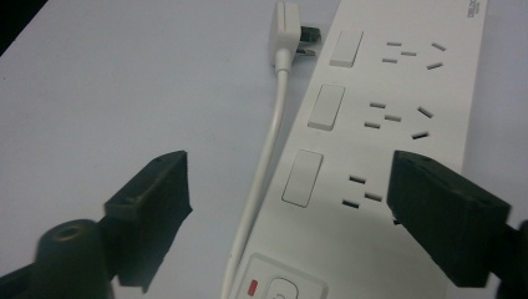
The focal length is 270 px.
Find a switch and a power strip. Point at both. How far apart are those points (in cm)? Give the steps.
Switch: pixel (323, 115), depth ~ 15.2 cm
Power strip: pixel (330, 249), depth ~ 12.4 cm
Difference across the image ~ 6.5 cm
Depth difference = 15.2 - 12.4 = 2.8 cm
Distance = sqrt(difference across the image**2 + depth difference**2) = sqrt(6.5**2 + 2.8**2) = 7.1 cm
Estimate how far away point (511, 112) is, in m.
0.149
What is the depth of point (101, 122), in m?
0.242
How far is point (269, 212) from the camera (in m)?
0.139
